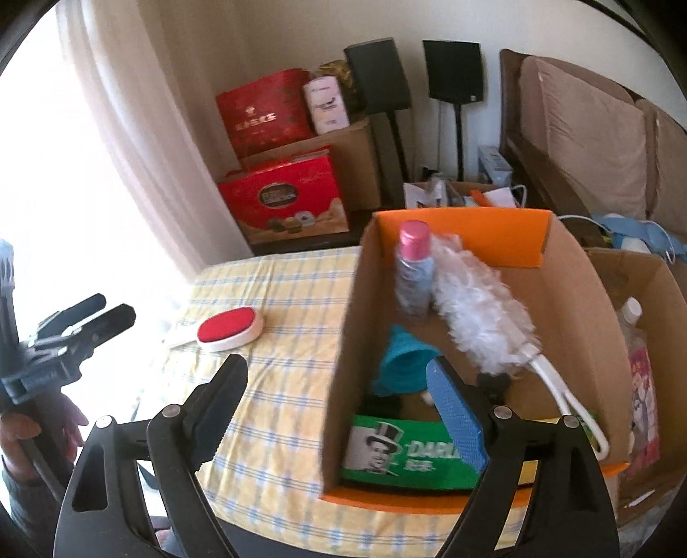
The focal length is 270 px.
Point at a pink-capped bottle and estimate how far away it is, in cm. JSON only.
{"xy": [414, 266], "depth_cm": 23.8}
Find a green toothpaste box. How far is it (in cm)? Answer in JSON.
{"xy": [404, 455], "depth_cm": 16.4}
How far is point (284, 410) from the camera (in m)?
0.269
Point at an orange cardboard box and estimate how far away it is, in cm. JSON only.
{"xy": [455, 231], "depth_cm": 29.8}
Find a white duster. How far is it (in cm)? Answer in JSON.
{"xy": [477, 308], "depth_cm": 22.4}
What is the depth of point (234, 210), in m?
0.707
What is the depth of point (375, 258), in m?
0.319
